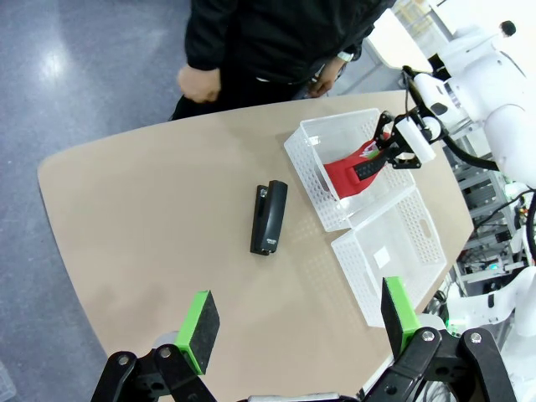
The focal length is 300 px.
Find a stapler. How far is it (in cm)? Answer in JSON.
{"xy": [268, 216], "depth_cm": 46.2}
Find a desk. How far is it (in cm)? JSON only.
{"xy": [150, 218], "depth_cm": 40.9}
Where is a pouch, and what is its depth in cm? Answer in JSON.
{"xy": [348, 172], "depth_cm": 51.8}
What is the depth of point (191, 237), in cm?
43.4
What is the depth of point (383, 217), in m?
0.685
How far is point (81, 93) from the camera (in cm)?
124.7
